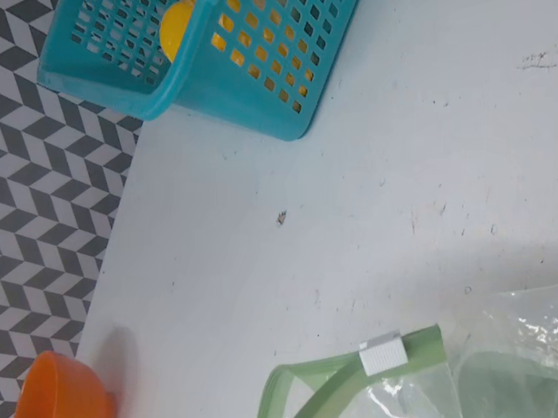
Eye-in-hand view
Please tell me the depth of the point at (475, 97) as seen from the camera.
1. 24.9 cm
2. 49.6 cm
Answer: 1
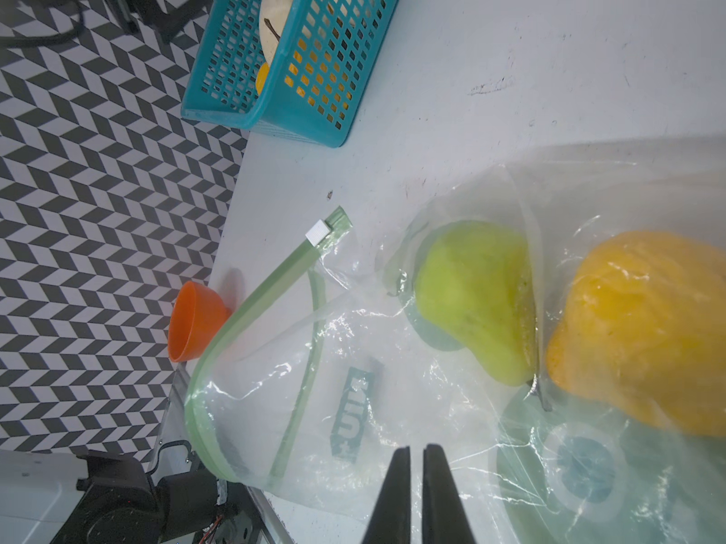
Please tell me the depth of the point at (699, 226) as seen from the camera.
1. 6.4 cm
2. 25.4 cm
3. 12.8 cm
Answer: 3
